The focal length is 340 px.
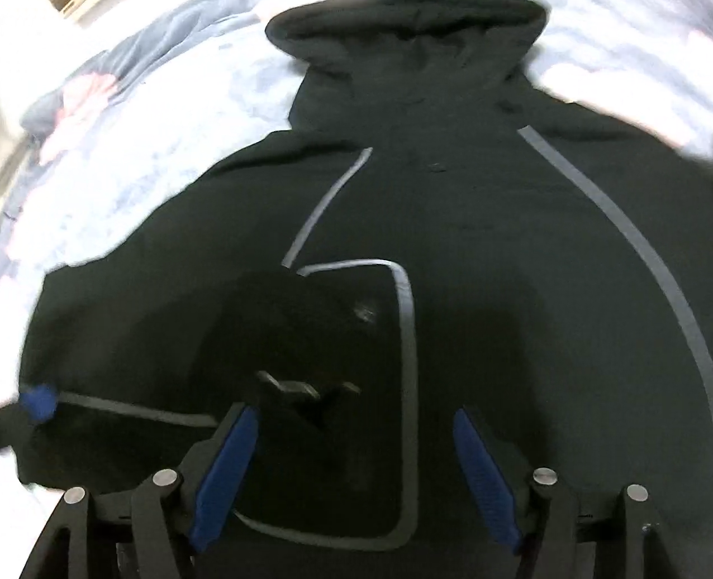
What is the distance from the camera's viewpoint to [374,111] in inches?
11.27

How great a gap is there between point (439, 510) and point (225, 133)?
408 mm

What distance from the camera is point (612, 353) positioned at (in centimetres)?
17.4

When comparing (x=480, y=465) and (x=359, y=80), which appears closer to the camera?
(x=480, y=465)

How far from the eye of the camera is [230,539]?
0.571 ft

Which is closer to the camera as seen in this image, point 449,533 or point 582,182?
point 449,533

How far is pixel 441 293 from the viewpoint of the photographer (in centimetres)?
21.8

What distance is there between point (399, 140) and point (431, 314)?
15.5cm

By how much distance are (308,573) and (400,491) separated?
0.082 meters

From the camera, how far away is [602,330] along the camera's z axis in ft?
0.596

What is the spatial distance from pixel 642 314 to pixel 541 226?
0.098 meters

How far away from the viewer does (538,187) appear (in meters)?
0.234

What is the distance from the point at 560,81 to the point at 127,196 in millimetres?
523

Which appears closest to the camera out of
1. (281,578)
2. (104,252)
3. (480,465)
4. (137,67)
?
(480,465)

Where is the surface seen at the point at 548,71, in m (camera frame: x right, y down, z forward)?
(0.215, -0.254, 0.292)

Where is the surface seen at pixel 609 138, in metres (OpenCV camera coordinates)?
(0.241, -0.152, 0.243)

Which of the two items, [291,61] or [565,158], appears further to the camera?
[291,61]

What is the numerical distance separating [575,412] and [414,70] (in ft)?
1.070

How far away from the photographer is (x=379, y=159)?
27.5 centimetres

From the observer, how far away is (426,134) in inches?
10.63

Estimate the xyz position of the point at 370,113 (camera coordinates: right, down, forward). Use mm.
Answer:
(12, -161, 286)

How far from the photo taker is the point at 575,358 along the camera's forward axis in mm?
180

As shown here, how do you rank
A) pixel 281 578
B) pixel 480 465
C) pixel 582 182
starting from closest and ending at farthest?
1. pixel 480 465
2. pixel 281 578
3. pixel 582 182
